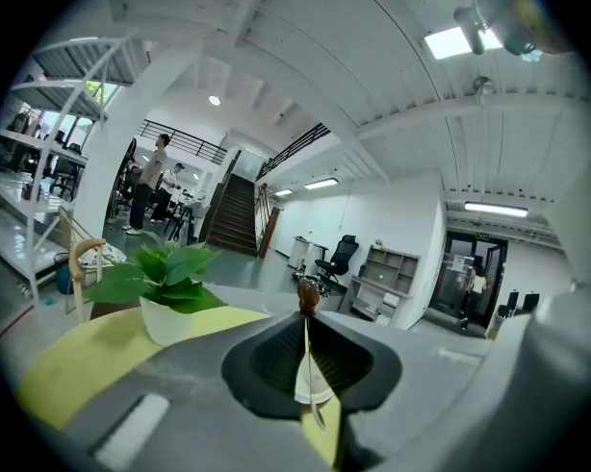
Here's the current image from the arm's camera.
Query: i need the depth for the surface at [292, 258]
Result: About 132.1in
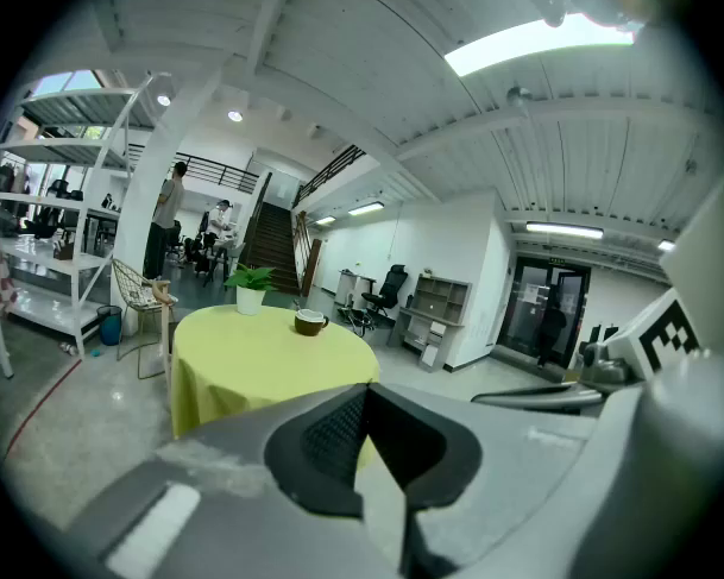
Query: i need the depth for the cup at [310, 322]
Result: About 22.0in
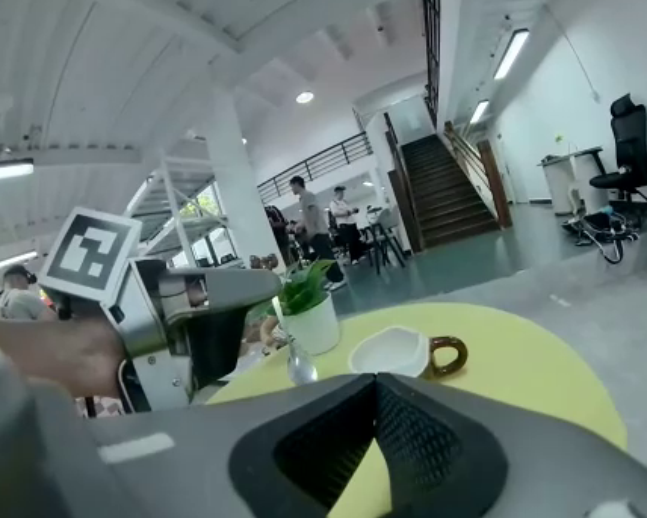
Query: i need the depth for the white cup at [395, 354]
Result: About 9.4in
